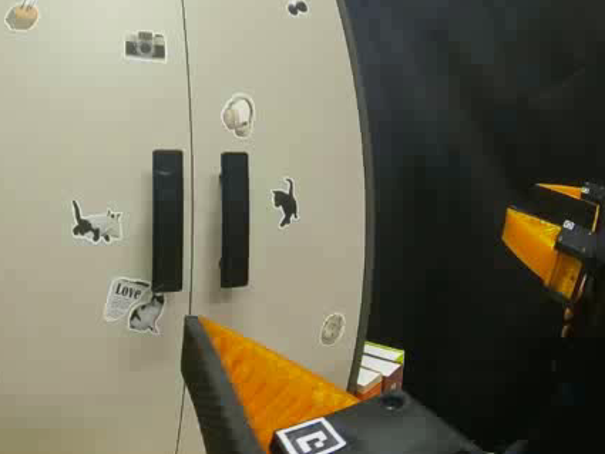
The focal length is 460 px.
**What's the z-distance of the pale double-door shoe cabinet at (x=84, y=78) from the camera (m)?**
0.405m

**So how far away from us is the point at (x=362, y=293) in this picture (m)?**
0.624m

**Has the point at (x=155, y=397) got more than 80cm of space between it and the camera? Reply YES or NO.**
NO

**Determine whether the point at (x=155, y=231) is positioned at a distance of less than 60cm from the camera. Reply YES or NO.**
YES

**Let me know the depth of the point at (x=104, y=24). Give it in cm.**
41.6cm

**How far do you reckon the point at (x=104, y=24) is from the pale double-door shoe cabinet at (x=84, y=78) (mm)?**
81mm

